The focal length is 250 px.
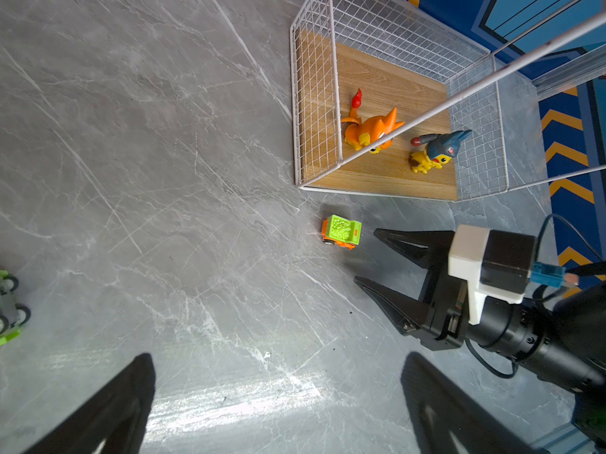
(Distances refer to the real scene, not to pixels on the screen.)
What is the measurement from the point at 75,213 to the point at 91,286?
59mm

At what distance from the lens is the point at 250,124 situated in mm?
284

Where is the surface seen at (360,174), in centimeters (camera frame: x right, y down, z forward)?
(7.3, -6.5, 34.1)

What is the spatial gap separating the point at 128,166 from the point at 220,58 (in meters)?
0.15

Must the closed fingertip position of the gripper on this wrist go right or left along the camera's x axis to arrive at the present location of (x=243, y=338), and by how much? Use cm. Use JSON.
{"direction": "left", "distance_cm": 5.2}

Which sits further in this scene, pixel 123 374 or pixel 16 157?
pixel 16 157

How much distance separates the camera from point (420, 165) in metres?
0.37

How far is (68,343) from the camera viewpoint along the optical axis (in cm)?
18.7

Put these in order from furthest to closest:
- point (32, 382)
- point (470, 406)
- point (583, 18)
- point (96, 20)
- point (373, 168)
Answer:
1. point (583, 18)
2. point (373, 168)
3. point (96, 20)
4. point (32, 382)
5. point (470, 406)

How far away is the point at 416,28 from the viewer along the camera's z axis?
45.8 cm

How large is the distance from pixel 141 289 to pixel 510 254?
0.29m

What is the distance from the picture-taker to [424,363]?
8.9cm

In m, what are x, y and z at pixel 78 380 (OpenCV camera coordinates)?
(-0.179, 0.114, 0.188)

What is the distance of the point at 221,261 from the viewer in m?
0.25

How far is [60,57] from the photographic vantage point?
20.0 centimetres

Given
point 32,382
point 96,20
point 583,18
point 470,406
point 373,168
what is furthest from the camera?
point 583,18

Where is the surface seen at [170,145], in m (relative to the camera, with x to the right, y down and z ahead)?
(-0.131, -0.076, 0.238)

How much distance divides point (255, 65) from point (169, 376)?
0.32 m

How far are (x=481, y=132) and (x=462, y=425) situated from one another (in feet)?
1.95

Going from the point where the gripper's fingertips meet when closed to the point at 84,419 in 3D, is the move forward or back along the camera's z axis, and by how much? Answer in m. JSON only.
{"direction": "back", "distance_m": 0.034}

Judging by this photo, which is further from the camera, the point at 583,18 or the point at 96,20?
the point at 583,18

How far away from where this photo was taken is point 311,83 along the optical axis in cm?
31.7

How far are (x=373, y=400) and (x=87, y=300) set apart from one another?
1.089ft

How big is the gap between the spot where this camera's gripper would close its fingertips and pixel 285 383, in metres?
0.21

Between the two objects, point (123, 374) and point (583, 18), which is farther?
point (583, 18)

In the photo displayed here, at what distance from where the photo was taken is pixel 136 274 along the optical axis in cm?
21.4

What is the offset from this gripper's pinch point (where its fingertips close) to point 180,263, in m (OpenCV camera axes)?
(-0.108, -0.017, 0.139)
